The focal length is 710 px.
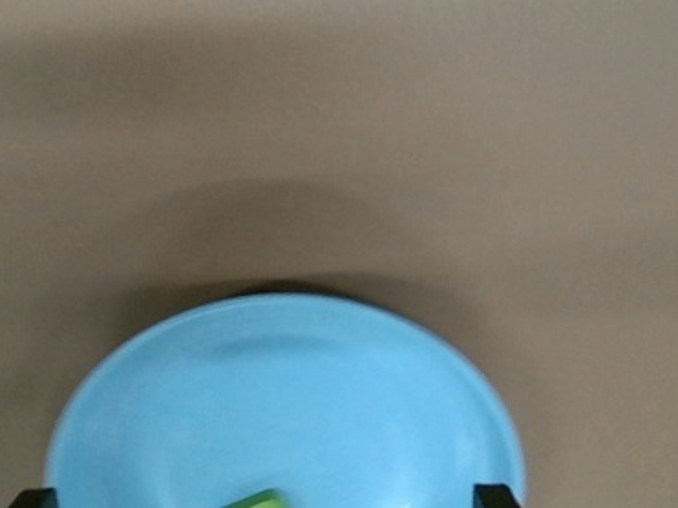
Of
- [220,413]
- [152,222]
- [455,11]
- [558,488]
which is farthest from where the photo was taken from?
[558,488]

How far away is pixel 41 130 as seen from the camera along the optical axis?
0.26 m

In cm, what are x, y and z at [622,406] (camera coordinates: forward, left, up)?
(31.5, -12.4, -6.7)

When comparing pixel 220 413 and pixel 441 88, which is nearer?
pixel 441 88

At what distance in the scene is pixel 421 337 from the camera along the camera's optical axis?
274mm

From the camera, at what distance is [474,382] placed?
0.28 metres

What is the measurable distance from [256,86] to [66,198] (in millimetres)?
85

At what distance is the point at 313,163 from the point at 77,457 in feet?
0.51

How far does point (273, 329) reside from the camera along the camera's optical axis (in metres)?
0.29

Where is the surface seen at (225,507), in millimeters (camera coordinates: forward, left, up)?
(319, 51, -114)

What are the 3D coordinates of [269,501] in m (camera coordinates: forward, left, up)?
(0.314, 0.031, -0.110)

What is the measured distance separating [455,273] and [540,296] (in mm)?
37

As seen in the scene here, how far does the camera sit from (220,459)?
1.018 ft

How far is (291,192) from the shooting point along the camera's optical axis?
0.890 feet

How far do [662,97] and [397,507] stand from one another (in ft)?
0.67

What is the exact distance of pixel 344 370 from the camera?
0.30 m

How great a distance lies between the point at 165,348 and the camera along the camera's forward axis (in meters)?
0.28

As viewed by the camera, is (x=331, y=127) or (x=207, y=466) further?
(x=207, y=466)

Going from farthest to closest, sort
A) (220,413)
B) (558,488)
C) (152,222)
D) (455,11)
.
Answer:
(558,488) > (220,413) > (152,222) > (455,11)

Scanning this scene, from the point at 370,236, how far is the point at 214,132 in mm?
72

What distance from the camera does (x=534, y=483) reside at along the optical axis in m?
0.33

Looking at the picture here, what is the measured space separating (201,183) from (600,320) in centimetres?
17.3

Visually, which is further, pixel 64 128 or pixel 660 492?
pixel 660 492
